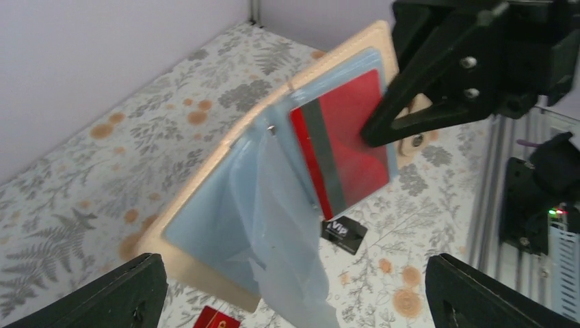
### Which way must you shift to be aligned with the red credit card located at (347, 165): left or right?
Right

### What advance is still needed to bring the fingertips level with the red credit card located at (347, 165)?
Approximately 0.089 meters

